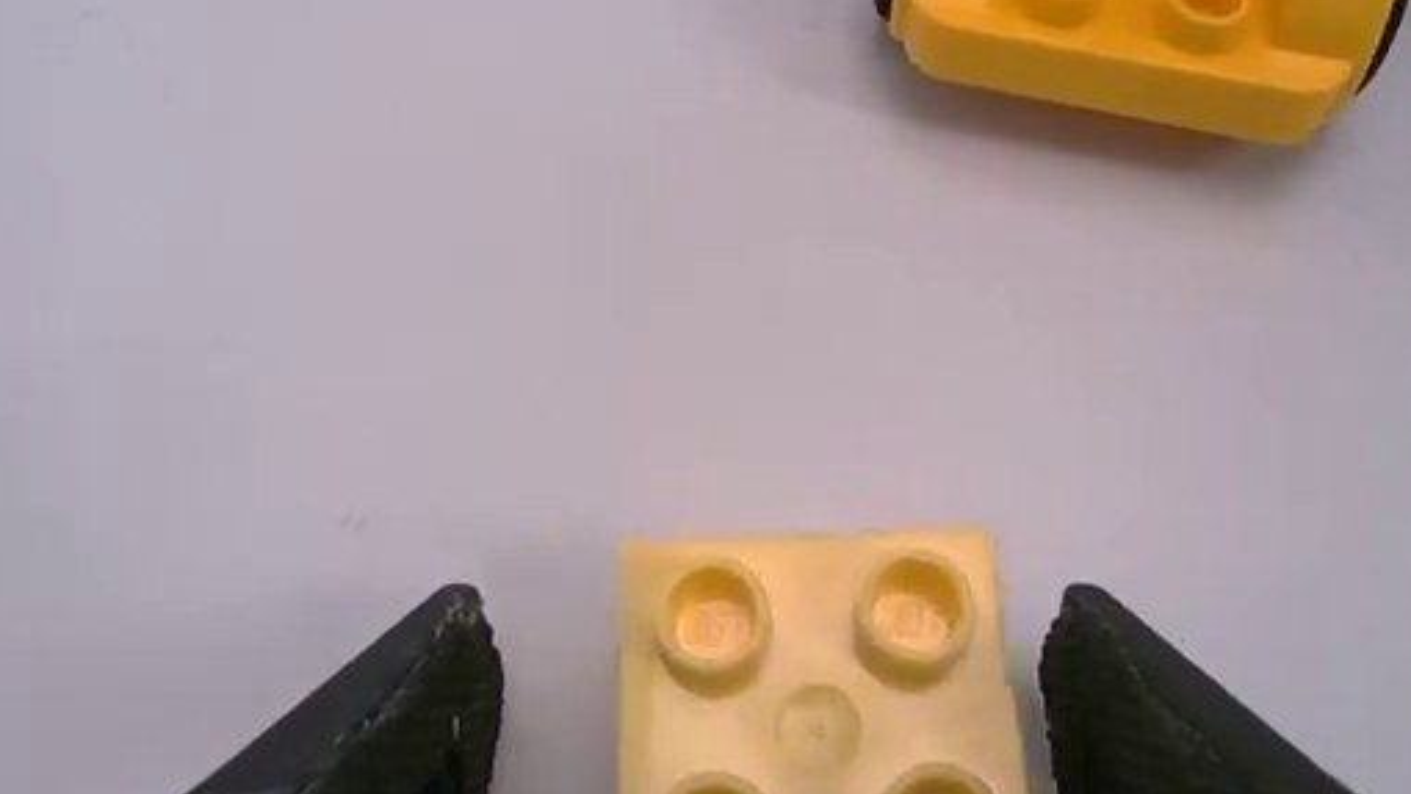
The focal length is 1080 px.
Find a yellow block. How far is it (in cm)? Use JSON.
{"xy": [823, 734], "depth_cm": 8.2}
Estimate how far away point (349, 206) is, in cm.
13.8
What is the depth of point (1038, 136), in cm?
14.4
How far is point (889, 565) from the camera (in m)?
0.087
